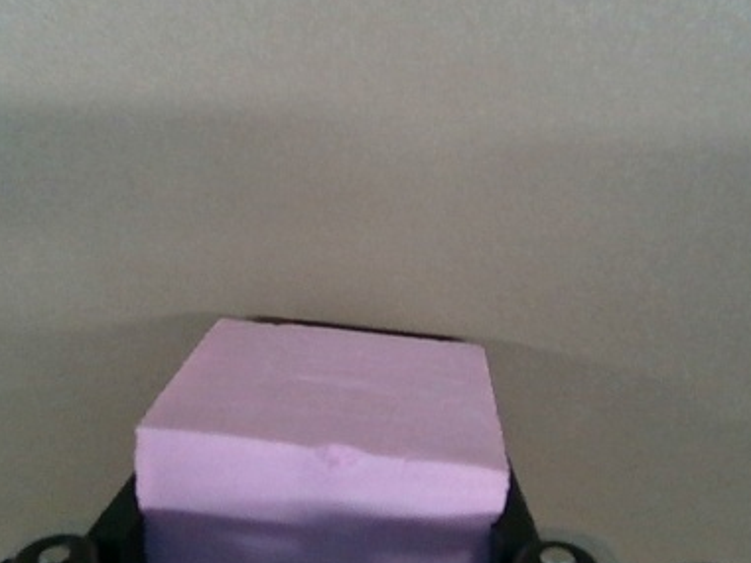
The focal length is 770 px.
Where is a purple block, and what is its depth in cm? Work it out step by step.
Position in the image: (320, 467)
Edge pixels: (140, 500), (503, 503)
Size in pixels = √((503 − 140)² + (503 − 500)²) = 363 px
Physical size ≈ 6.1 cm
Depth = focal length × physical size ÷ size in pixels = 770 × 6.1 ÷ 363 = 12.9 cm
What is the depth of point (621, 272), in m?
0.179
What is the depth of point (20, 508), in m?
0.202
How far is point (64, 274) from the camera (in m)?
0.186
